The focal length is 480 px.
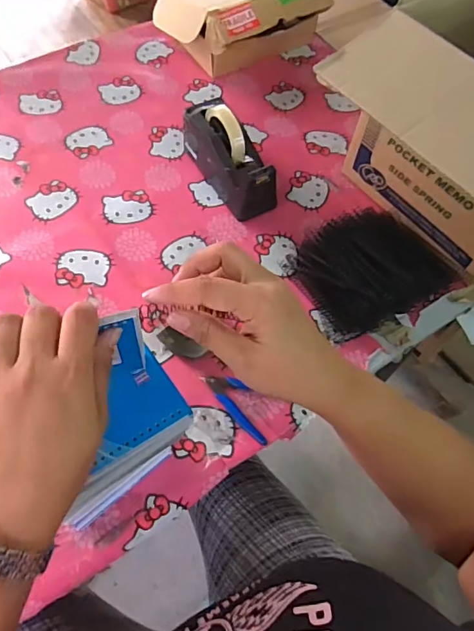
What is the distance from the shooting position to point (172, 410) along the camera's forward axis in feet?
1.21

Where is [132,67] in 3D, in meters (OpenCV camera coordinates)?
(-0.216, -0.513, 0.970)

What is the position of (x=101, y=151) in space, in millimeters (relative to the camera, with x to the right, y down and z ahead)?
(-247, -300, 860)

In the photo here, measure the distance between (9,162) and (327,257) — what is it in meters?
0.57

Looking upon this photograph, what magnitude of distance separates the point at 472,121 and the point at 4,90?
83.4 centimetres

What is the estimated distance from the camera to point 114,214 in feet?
2.58

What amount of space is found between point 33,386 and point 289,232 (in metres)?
0.59

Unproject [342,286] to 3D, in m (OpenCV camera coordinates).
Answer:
(0.151, -0.042, 0.687)

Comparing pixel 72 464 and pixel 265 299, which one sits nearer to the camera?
pixel 72 464

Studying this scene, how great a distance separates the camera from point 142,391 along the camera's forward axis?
374 millimetres

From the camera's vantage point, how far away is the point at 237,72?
3.244 ft

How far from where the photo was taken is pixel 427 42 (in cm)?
59.0

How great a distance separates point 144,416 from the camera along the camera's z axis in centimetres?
36.6

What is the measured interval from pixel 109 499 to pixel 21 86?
800 millimetres

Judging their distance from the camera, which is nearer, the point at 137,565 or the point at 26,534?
the point at 26,534

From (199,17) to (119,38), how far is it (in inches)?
8.96

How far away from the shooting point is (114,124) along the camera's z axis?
893 millimetres

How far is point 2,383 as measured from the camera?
268mm

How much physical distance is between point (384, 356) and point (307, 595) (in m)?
0.44

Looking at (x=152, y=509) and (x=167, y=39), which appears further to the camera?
(x=167, y=39)

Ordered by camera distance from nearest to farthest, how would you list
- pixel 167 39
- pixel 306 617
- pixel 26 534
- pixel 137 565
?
1. pixel 26 534
2. pixel 306 617
3. pixel 167 39
4. pixel 137 565

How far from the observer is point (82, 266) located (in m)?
0.73

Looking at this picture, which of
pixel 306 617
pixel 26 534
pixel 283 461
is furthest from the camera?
pixel 283 461
